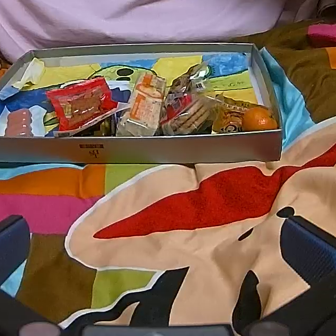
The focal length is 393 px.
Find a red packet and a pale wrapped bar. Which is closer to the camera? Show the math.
Red packet: pixel (80, 101), depth ≈ 45.2 cm
Pale wrapped bar: pixel (144, 110), depth ≈ 39.3 cm
Comparison: 39.3 < 45.2
Closer: pale wrapped bar
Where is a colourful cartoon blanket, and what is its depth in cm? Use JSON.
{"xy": [258, 207], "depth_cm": 32.5}
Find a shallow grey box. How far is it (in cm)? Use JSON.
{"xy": [26, 150], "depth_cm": 39.0}
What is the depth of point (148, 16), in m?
0.623
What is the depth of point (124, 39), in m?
0.609
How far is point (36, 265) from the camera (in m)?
0.300
